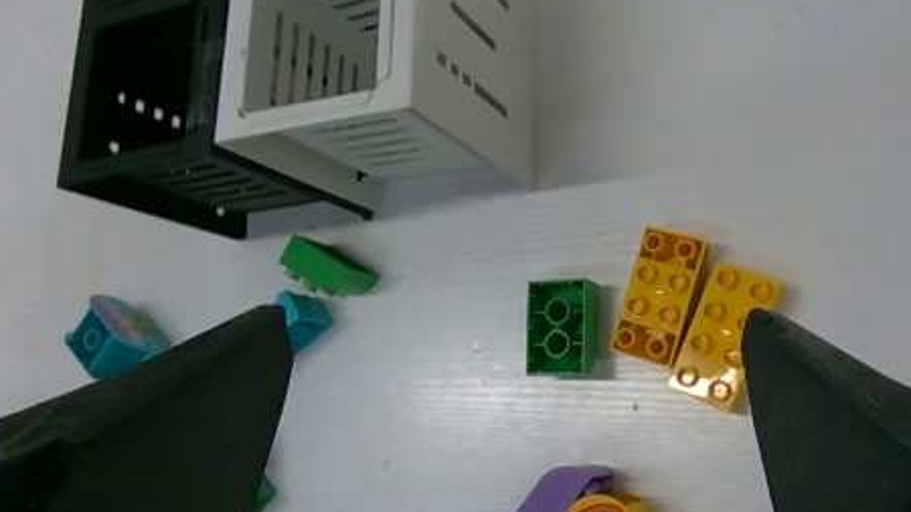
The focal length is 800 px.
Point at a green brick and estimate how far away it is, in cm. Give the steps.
Pixel: (559, 304)
Endpoints: (562, 282), (562, 375)
Apparent size = 375 - 282 = 93 px
True size ≈ 4.8 cm
Depth = focal length · true size / apparent size = 800 · 4.8 / 93 = 41.3 cm
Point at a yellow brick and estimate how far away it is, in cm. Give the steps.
Pixel: (709, 365)
Endpoints: (701, 399), (752, 271)
Apparent size = √((752 - 701)² + (399 - 271)²) = 138 px
True size ≈ 6.3 cm
Depth = focal length · true size / apparent size = 800 · 6.3 / 138 = 36.5 cm
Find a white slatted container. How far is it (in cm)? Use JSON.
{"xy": [393, 75], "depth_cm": 33.2}
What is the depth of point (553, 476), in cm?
36.7
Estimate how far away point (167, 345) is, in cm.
52.0
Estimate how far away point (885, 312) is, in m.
0.35
